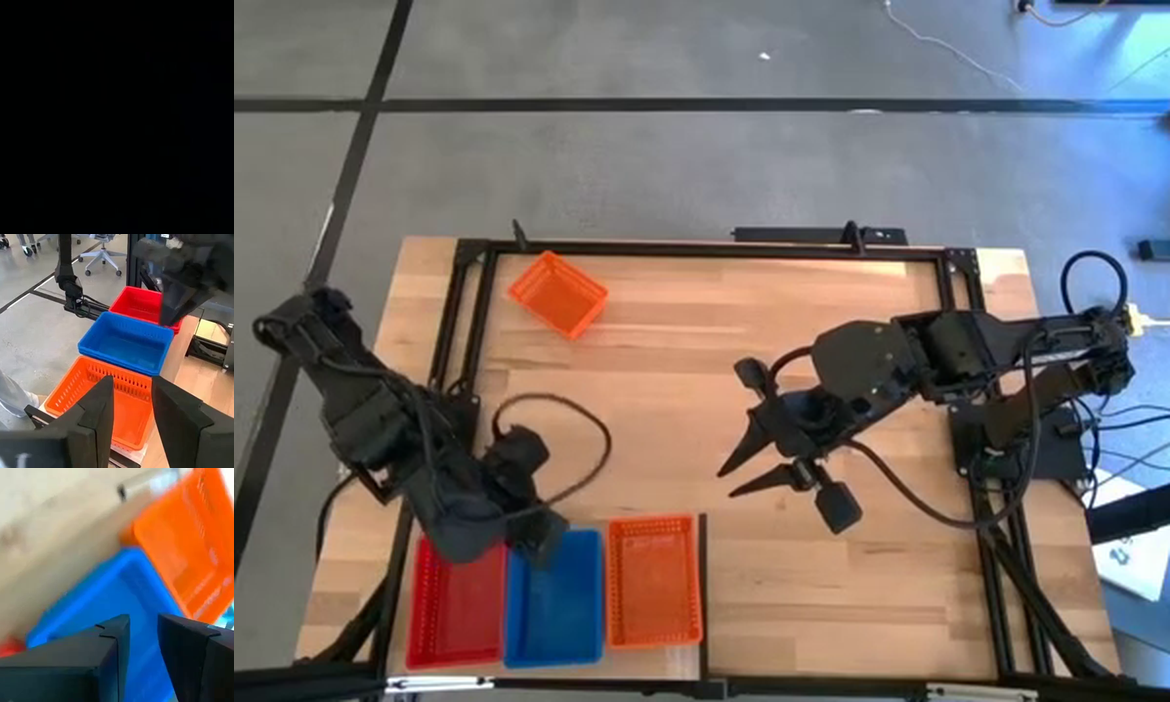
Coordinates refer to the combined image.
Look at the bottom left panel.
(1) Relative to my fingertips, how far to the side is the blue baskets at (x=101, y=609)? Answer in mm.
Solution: 35mm to the left.
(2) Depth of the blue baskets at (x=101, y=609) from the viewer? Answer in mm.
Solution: 246mm.
